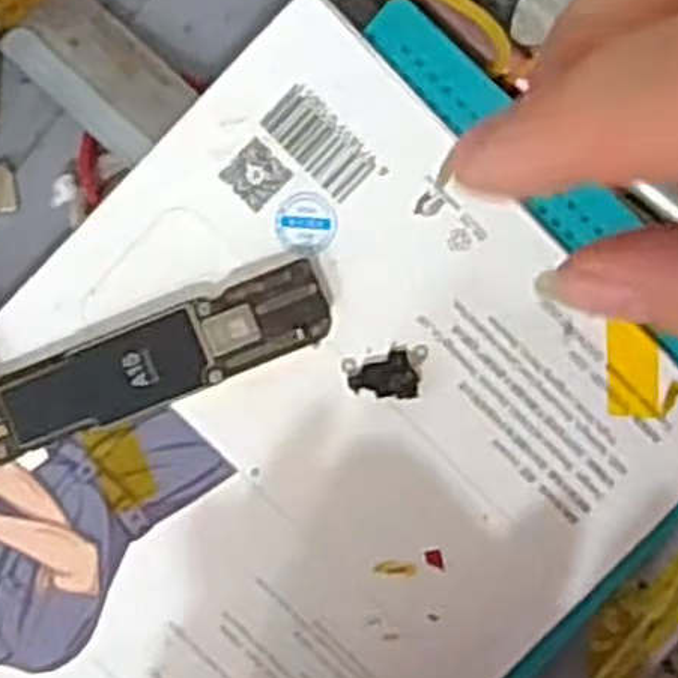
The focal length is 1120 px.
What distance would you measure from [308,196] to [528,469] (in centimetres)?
6.7

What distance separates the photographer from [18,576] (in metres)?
0.212

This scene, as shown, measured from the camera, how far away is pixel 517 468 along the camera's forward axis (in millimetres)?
217

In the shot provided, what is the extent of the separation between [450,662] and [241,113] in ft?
0.370

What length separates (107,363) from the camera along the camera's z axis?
207 millimetres

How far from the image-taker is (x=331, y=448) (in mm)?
215

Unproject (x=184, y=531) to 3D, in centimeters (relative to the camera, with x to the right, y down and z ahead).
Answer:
(-3.0, 3.7, 21.5)

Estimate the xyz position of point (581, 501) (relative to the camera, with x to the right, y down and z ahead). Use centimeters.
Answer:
(4.7, 3.2, 21.8)

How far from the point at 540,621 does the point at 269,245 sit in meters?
0.090

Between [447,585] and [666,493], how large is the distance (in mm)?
47

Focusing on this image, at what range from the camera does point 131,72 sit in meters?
0.214

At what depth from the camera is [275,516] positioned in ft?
0.706

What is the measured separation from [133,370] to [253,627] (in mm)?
55

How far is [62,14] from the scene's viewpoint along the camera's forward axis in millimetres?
214

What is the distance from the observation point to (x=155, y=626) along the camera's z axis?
0.702ft

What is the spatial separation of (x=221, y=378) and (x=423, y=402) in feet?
0.128

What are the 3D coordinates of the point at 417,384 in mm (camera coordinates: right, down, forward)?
(15, 9, 216)

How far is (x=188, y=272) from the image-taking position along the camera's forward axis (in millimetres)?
212
